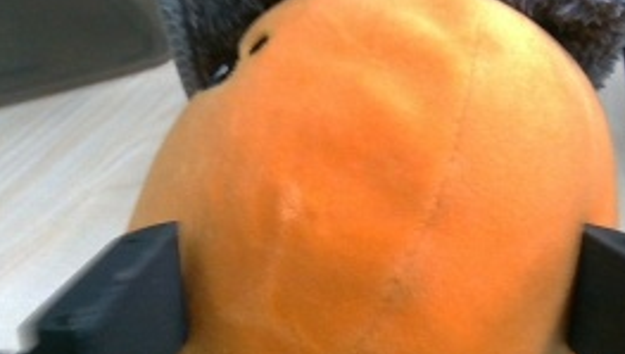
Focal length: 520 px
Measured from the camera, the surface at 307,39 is 0.086 m away.
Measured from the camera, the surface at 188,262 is 0.085 m away.
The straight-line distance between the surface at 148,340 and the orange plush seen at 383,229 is 0.037 m.
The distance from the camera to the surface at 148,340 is 0.071 m.
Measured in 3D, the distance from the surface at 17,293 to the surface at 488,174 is 0.179 m.
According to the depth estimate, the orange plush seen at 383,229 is 0.074 m from the camera.
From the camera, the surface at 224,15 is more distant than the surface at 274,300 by 0.057 m.
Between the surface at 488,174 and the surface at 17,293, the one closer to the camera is the surface at 488,174.
